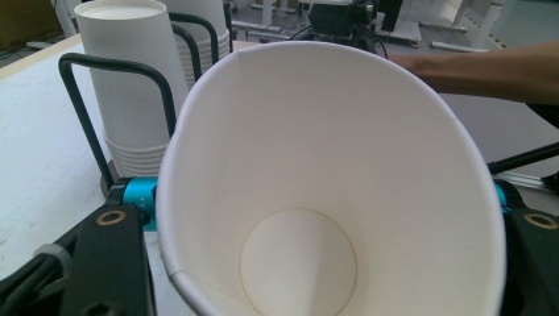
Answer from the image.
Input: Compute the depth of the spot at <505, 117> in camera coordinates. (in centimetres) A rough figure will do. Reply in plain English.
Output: The spot at <505, 117> sits 164 centimetres from the camera.
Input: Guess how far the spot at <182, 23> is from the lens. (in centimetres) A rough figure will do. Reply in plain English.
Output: The depth of the spot at <182, 23> is 24 centimetres.
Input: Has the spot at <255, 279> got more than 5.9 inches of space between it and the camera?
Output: No
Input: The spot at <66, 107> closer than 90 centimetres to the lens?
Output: Yes
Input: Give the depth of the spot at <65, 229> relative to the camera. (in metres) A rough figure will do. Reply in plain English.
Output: The spot at <65, 229> appears at a camera distance of 0.22 metres.
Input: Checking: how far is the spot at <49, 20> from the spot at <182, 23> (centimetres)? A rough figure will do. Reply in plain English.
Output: Measured in 3D, the distance from the spot at <49, 20> to the spot at <182, 23> is 261 centimetres.
